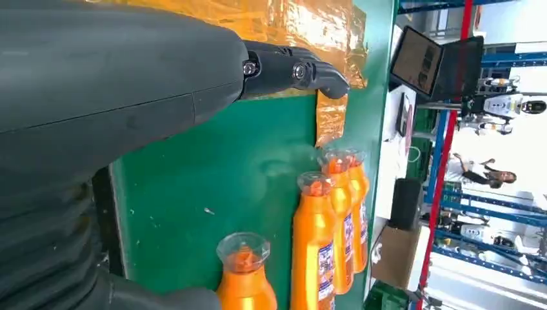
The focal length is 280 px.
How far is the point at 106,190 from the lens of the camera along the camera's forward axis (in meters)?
0.226

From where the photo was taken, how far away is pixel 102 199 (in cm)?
23.0

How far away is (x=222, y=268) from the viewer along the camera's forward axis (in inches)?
13.79

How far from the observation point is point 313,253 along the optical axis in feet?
1.461

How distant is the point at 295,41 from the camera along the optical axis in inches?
15.58

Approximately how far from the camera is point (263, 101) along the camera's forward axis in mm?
370

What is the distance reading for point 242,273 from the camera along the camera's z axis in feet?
1.017

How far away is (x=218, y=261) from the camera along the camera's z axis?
343mm

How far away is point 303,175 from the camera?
1.509 feet
